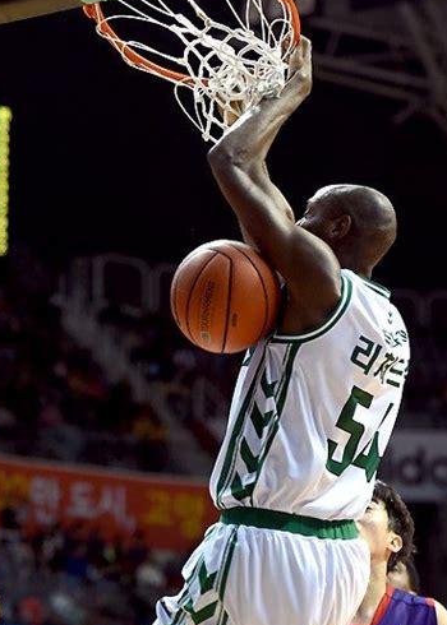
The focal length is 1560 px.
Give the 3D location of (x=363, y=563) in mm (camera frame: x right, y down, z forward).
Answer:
(394, 707, 4394)

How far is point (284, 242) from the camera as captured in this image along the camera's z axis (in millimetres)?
4266

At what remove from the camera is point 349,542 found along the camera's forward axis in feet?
14.4

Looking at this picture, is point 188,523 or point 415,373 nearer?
point 188,523

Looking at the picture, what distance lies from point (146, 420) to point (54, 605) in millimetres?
4731

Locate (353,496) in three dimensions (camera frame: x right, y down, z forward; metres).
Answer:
(0.36, 0.52, 4.38)

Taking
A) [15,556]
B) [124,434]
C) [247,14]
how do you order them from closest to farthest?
[247,14]
[15,556]
[124,434]

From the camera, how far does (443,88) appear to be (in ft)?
75.6

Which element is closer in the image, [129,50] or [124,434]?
[129,50]

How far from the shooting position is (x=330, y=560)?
4.28 metres

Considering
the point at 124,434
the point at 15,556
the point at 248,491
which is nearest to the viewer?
the point at 248,491

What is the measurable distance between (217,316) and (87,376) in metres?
17.2

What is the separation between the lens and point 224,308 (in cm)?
432

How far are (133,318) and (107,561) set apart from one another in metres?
5.29

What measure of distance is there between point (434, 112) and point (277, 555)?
2010 centimetres

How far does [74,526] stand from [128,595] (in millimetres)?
1249

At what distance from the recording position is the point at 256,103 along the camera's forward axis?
4.73 metres

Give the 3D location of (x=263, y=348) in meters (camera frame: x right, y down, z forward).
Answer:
(0.11, 0.10, 4.41)

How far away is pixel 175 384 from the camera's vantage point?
22.1 m

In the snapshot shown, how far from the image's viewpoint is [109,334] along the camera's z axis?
73.3 feet

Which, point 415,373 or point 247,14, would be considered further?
point 415,373

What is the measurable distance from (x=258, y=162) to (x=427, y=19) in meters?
18.2

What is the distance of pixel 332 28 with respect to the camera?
21876mm
